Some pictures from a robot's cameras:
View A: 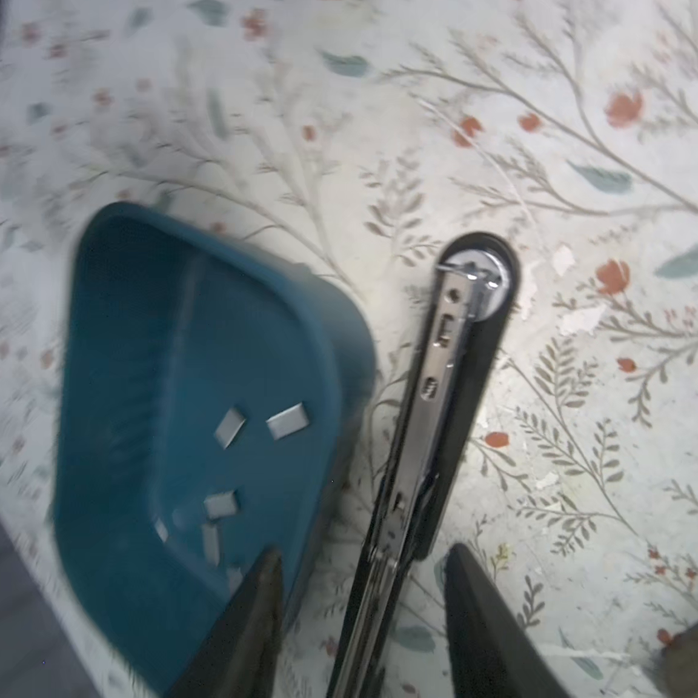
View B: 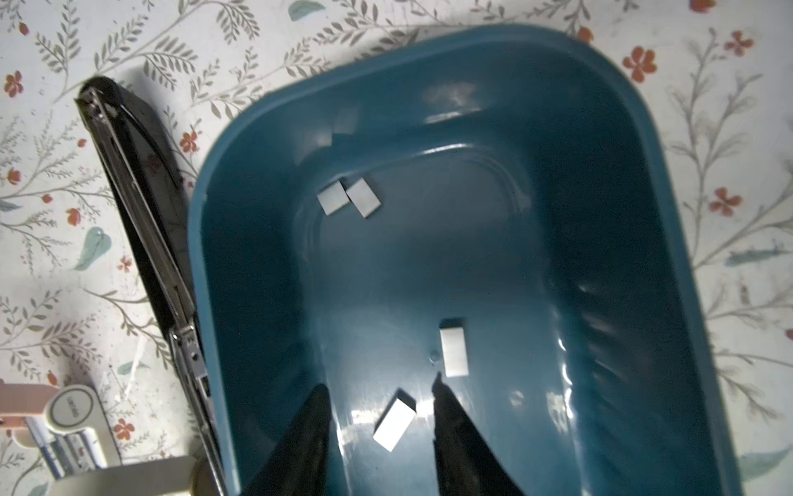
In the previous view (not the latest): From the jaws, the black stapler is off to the right as seen in the photo.
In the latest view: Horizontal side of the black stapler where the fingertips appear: right
